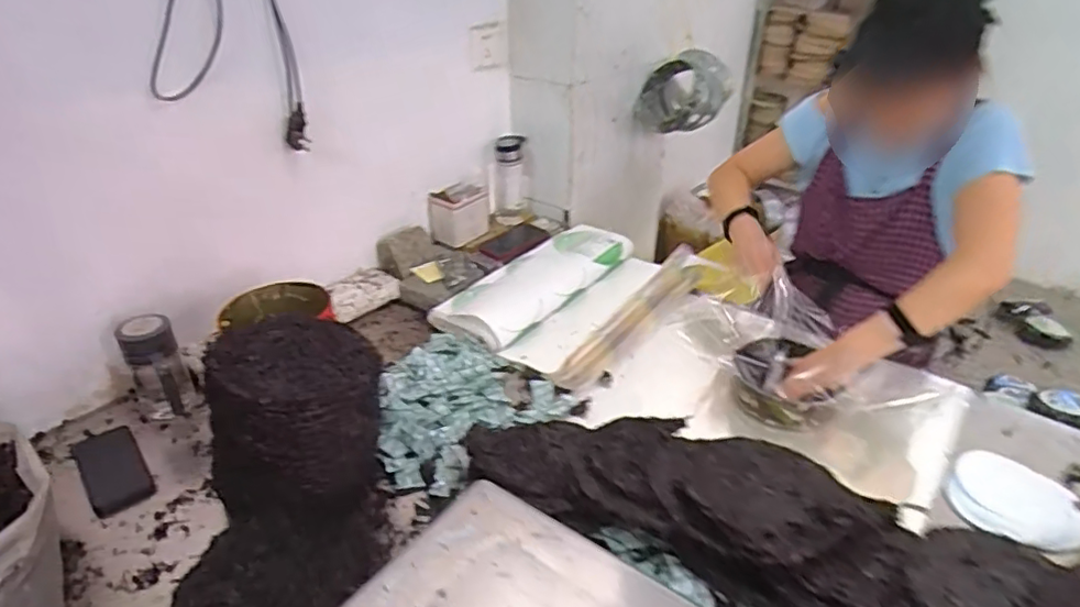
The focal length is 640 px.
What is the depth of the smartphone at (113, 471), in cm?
92.8
